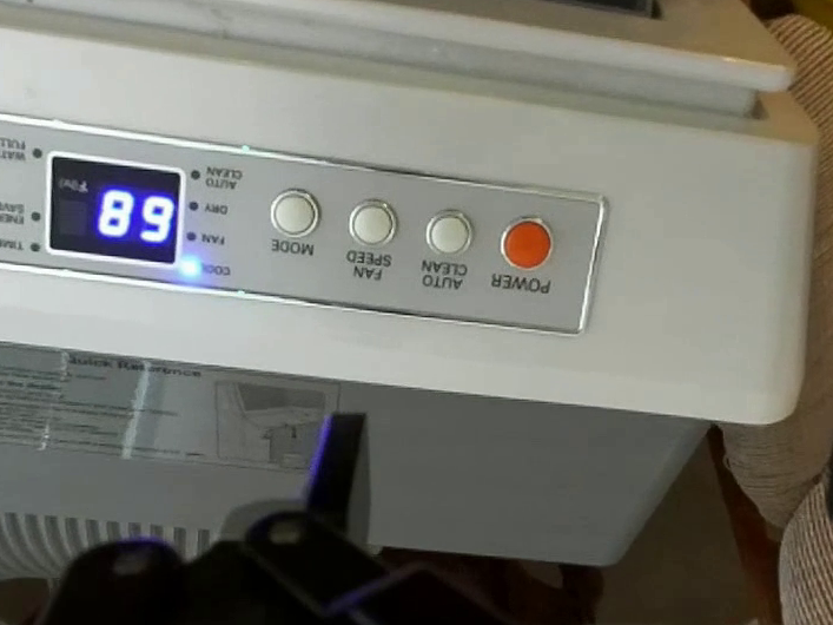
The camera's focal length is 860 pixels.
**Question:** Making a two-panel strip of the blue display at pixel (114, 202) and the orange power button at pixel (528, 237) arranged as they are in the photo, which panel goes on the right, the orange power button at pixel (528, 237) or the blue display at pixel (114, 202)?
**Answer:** The orange power button

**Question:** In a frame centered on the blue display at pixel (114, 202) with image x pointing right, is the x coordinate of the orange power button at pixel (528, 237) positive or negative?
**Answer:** Positive

